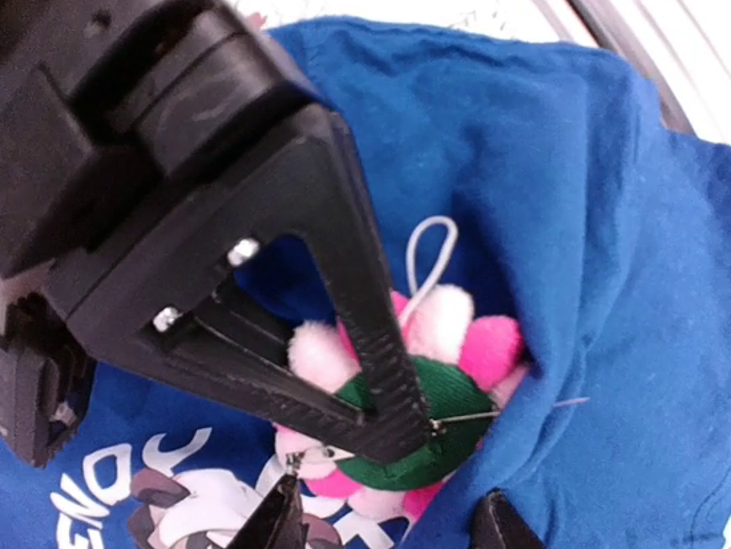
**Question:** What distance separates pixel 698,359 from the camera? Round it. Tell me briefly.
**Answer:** Pixel 698,359 has a depth from the camera of 15 cm.

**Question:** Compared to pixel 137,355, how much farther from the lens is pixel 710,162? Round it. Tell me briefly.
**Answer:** Along the optical axis, pixel 710,162 is offset behind pixel 137,355 by 7 cm.

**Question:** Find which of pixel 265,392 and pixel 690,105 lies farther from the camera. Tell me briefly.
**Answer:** Of pixel 265,392 and pixel 690,105, the one sitting further away is pixel 690,105.

